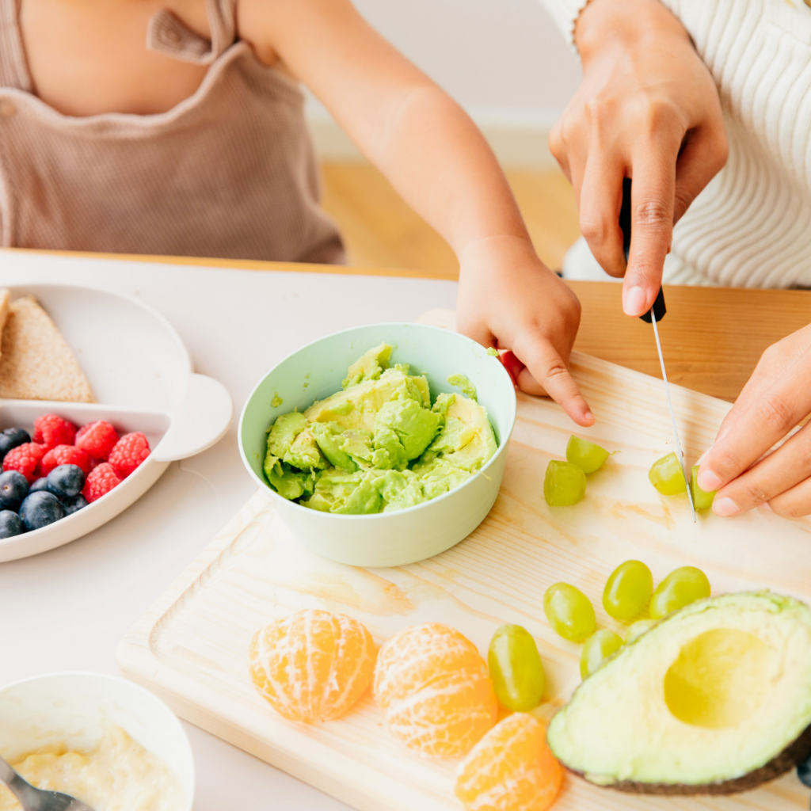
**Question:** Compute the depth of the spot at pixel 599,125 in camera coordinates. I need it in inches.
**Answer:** Approx. 18.1 inches.

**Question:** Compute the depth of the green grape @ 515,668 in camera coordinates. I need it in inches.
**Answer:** Approx. 14.6 inches.

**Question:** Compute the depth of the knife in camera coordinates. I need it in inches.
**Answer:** Approx. 17.5 inches.

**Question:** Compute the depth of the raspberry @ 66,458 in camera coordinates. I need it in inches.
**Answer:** Approx. 18.1 inches.

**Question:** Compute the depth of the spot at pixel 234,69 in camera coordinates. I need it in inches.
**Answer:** Approx. 23.6 inches.

